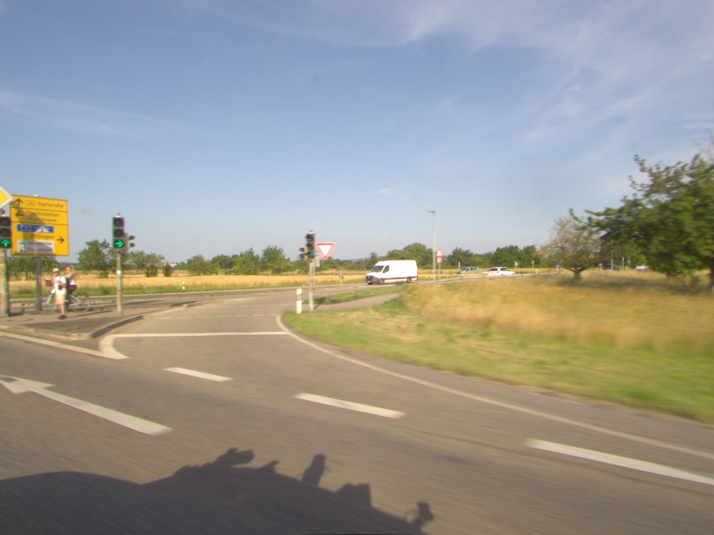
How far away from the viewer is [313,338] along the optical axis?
11.7 meters

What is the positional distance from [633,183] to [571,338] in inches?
719

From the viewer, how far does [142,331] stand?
41.0 ft

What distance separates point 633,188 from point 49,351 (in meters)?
28.8

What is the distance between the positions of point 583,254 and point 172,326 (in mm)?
28401

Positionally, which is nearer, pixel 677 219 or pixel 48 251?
pixel 48 251

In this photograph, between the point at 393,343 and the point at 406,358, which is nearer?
the point at 406,358

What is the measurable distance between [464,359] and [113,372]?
6.27m

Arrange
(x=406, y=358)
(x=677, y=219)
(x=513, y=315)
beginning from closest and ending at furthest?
(x=406, y=358) < (x=513, y=315) < (x=677, y=219)

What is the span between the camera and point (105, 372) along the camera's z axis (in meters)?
7.26

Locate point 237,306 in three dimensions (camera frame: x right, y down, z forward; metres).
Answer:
(-6.23, 1.97, 22.82)

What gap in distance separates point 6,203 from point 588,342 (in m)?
19.5

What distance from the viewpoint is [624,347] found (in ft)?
33.7

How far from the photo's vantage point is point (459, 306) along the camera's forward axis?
53.4 ft

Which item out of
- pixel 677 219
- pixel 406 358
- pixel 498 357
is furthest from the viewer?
pixel 677 219

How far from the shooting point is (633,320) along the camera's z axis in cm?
1354

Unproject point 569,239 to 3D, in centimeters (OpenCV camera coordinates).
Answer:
(1518, -193, 3143)

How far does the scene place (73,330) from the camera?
37.3ft

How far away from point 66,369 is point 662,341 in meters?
12.2

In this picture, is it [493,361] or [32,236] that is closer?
[493,361]

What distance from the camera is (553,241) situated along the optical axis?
3191cm

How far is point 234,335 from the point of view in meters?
12.0

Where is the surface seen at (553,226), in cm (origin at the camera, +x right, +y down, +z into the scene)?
(1525, -307, 3417)
